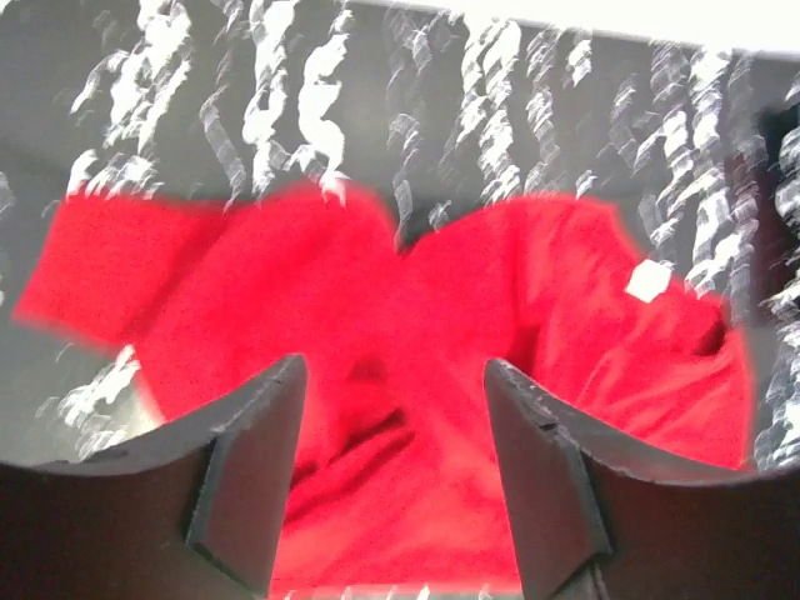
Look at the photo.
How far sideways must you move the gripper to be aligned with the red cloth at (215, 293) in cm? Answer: left 13 centimetres
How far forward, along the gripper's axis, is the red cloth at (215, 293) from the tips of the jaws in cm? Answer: 14 centimetres
